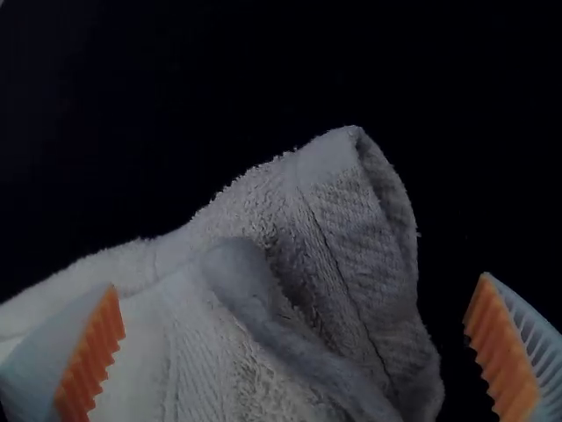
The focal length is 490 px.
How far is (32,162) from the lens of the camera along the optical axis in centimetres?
31.7
